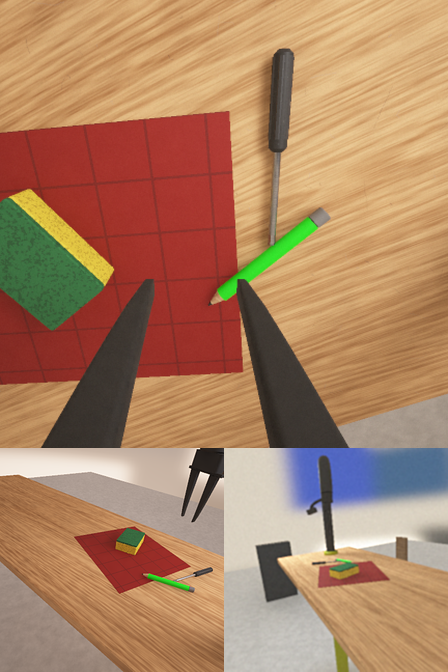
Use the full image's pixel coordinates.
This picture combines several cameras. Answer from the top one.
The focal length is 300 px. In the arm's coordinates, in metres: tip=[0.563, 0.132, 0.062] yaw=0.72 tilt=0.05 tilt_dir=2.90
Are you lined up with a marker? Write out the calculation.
Marker: at (273, 253)
Where the gripper would land: (200, 193)
Gap right in the picture ≈ 0.064 m
Gap up in the picture ≈ -0.050 m
Picture right, in the arm's axes = (cos(yaw), sin(yaw)) = (cos(0.72), sin(0.72)) = (0.752, 0.659)
Picture up, in the arm's axes = (-sin(yaw), cos(yaw)) = (-0.659, 0.752)
Move = gap right * picture right + gap up * picture up = 0.064 * (0.752, 0.659) + (-0.050) * (-0.659, 0.752) = (0.081, 0.005) m
New position = tip + move = (0.563, 0.132) + (0.081, 0.005) = (0.644, 0.137) m
Length of the move = sqrt(0.081^2 + 0.005^2) = 0.081 m
Lined up (within 0.02 m)? 0.081 >= 0.02, so no
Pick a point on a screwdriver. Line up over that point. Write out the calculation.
Screwdriver: at (279, 124)
Where the gripper would land: (200, 193)
Gap right in the picture ≈ 0.060 m
Gap up in the picture ≈ 0.058 m
Picture right, in the arm's axes = (cos(yaw), sin(yaw)) = (cos(0.72), sin(0.72)) = (0.752, 0.659)
Picture up, in the arm's axes = (-sin(yaw), cos(yaw)) = (-0.659, 0.752)
Move = gap right * picture right + gap up * picture up = 0.060 * (0.752, 0.659) + 0.058 * (-0.659, 0.752) = (0.007, 0.083) m
New position = tip + move = (0.563, 0.132) + (0.007, 0.083) = (0.570, 0.215) m
Length of the move = sqrt(0.007^2 + 0.083^2) = 0.083 m
Lined up before the move (within 0.02 m)? 0.083 >= 0.02, so no
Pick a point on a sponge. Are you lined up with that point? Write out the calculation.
Sponge: at (36, 258)
Where the gripper would land: (200, 193)
Gap right in the picture ≈ -0.132 m
Gap up in the picture ≈ -0.046 m
Picture right, in the arm's axes = (cos(yaw), sin(yaw)) = (cos(0.72), sin(0.72)) = (0.752, 0.659)
Picture up, in the arm's axes = (-sin(yaw), cos(yaw)) = (-0.659, 0.752)
Move = gap right * picture right + gap up * picture up = -0.132 * (0.752, 0.659) + (-0.046) * (-0.659, 0.752) = (-0.069, -0.122) m
New position = tip + move = (0.563, 0.132) + (-0.069, -0.122) = (0.494, 0.010) m
Length of the move = sqrt((-0.069)^2 + (-0.122)^2) = 0.140 m
Lined up (within 0.02 m)? 0.140 >= 0.02, so no
